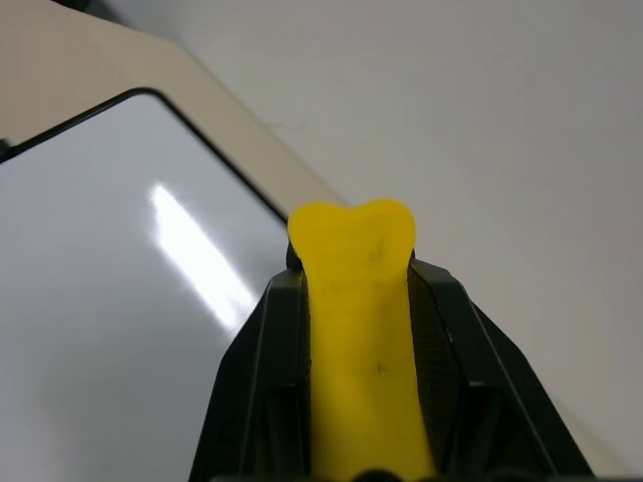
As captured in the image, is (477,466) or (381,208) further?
(381,208)

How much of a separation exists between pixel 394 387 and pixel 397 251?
3.1 cm

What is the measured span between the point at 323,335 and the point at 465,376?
3.2cm

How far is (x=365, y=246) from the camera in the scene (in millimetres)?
96

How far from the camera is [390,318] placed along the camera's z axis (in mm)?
87

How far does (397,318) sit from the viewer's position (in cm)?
8.7

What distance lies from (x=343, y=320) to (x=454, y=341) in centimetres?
2.8

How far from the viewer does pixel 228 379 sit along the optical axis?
0.063 meters

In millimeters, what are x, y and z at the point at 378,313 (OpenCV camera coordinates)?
(14, 16, 88)

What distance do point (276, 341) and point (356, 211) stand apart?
46mm

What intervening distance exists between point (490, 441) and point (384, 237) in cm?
4.9

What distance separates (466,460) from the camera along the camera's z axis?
6.5 cm

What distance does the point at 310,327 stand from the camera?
3.34 inches

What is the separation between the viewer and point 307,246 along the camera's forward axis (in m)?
0.097

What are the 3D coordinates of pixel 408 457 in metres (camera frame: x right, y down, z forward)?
(0.017, 0.041, 0.074)

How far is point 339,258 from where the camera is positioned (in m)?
0.094

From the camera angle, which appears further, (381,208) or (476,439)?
(381,208)

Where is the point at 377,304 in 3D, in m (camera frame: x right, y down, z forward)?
(0.014, 0.014, 0.089)

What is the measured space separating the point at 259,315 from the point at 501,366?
0.140 feet

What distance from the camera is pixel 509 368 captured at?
0.208 feet
